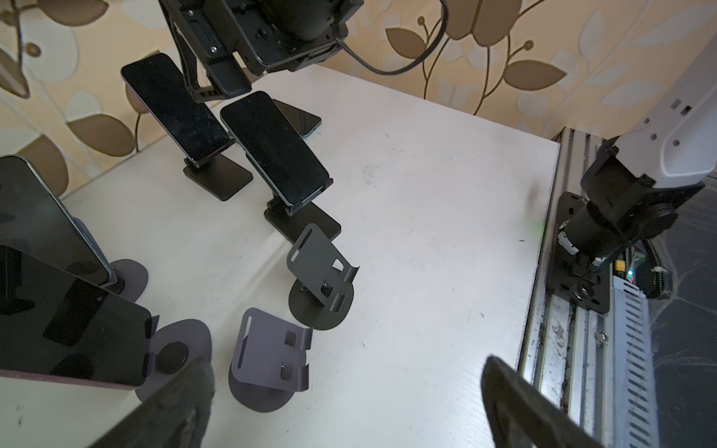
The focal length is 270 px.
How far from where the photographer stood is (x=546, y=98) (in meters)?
0.596

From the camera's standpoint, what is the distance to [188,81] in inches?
8.09

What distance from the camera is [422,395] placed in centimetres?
30.3

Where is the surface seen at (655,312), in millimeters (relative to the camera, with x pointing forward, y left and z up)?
(367, -384, -106)

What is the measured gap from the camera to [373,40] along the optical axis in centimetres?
70.1

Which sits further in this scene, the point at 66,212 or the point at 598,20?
the point at 598,20

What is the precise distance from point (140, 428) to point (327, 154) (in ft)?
1.626

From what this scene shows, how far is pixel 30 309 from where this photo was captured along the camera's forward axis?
173 millimetres

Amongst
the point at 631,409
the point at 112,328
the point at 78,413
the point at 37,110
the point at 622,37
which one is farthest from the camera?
the point at 622,37

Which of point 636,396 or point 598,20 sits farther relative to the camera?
point 598,20

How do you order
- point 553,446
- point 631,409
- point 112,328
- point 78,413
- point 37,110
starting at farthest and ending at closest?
1. point 37,110
2. point 631,409
3. point 78,413
4. point 112,328
5. point 553,446

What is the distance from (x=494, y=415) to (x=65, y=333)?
27.8cm

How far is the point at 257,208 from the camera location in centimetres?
44.3

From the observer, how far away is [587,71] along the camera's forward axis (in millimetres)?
535

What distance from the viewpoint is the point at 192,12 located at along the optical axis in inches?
6.06

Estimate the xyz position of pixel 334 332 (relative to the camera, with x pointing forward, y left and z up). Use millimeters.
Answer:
(336, 30, -125)

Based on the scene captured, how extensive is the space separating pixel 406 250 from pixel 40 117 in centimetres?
60.2

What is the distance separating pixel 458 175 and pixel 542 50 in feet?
1.000

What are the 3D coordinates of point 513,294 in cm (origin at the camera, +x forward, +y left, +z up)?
(37.6, -21.0, -8.9)

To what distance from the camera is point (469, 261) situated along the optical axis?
15.85 inches

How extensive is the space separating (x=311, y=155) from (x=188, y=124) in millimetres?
205

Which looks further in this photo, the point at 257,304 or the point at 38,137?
the point at 38,137

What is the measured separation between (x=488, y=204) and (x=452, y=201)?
60 millimetres
